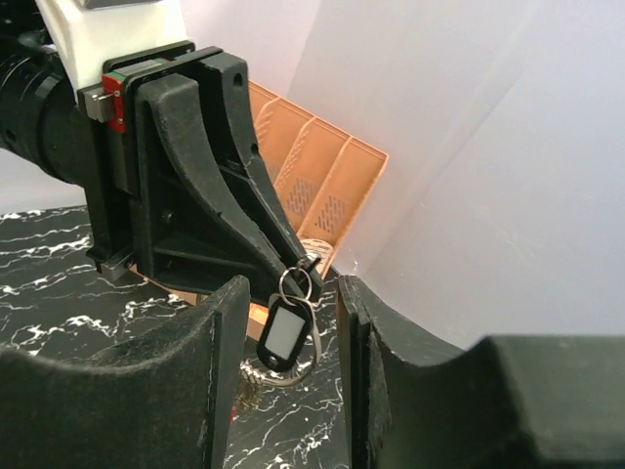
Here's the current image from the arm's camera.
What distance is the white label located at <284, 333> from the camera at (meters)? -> I'd say 0.191 m.
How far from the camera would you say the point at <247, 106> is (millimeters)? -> Roughly 177 mm from the viewpoint.
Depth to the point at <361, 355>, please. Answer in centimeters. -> Maybe 8.8 cm.
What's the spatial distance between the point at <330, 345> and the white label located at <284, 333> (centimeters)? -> Close to 52.4 cm.
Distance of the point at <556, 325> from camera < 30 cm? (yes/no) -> no
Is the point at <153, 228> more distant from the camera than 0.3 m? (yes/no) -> no
